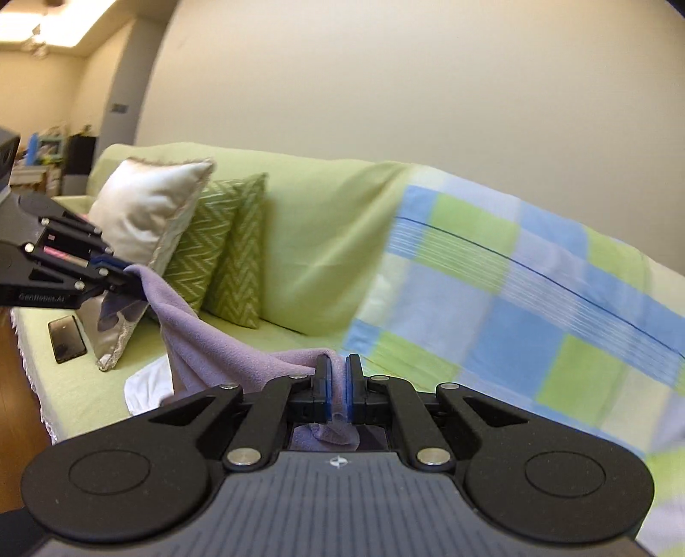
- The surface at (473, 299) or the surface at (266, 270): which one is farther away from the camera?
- The surface at (266, 270)
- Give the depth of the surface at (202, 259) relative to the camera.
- Approximately 61.2 cm
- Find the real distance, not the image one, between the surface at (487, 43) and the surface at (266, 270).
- Approximately 91.2 cm
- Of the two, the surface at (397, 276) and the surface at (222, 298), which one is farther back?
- The surface at (222, 298)
